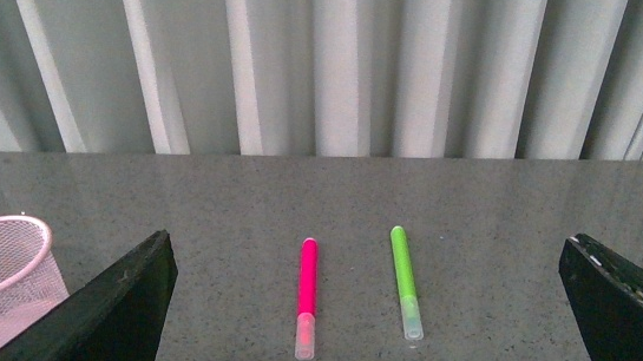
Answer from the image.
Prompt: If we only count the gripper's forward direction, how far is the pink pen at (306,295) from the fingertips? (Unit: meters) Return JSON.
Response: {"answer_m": 0.22}

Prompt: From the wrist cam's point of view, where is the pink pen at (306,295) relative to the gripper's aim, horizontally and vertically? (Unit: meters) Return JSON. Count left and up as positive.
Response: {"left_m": 0.02, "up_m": -0.26}

